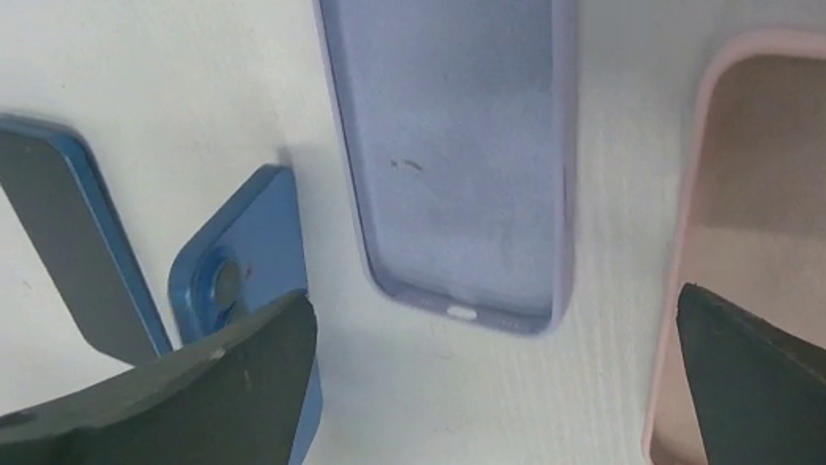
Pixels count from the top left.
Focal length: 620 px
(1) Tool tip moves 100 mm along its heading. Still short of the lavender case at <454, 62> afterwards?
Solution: No
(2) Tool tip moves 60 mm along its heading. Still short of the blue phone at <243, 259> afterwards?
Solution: No
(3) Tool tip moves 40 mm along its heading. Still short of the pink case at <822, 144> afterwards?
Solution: No
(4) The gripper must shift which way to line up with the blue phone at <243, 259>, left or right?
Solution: Left
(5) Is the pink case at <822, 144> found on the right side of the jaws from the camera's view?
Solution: Yes
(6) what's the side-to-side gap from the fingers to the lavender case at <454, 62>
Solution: 0.5 in to the left
